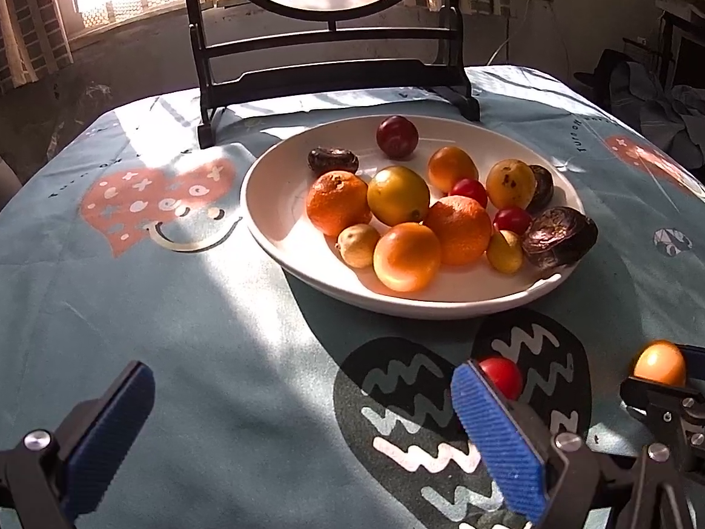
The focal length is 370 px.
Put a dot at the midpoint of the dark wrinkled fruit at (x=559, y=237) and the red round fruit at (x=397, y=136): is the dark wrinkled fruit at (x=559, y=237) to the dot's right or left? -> right
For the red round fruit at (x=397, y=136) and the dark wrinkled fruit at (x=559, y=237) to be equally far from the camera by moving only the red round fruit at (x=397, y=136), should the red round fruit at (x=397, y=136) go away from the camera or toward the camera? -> toward the camera
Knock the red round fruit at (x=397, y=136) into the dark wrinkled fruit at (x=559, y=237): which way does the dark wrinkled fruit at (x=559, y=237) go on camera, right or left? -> right
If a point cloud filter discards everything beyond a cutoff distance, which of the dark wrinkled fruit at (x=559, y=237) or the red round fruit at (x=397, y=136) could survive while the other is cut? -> the dark wrinkled fruit
